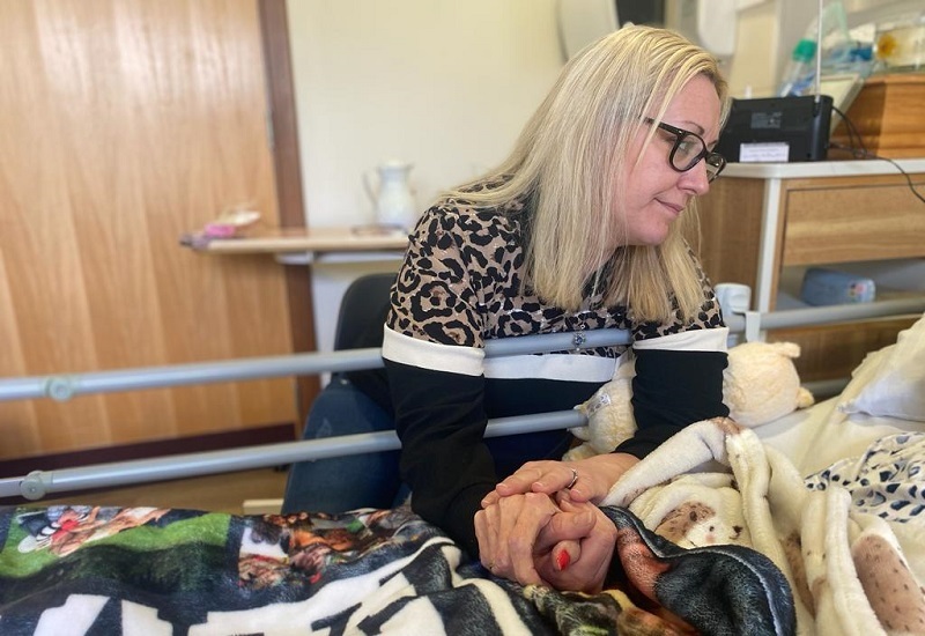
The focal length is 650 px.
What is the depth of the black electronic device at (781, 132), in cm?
122.1
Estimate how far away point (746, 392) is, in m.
0.93
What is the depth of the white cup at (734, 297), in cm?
103.9
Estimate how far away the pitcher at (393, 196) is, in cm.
192.9
